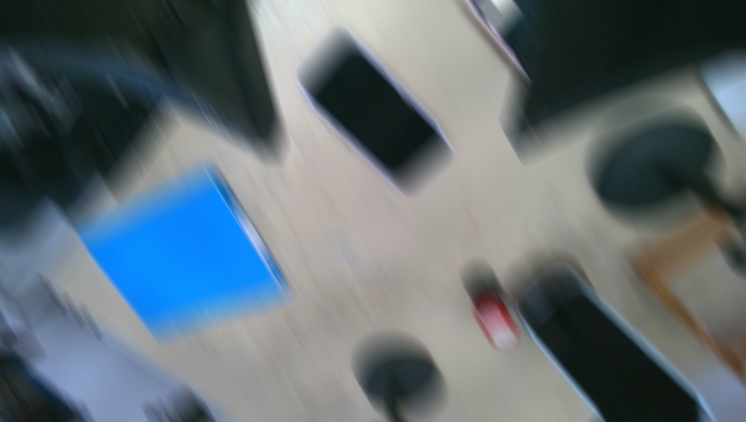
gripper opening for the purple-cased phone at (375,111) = 76 mm
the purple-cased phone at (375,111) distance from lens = 383 mm
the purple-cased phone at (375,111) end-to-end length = 152 mm
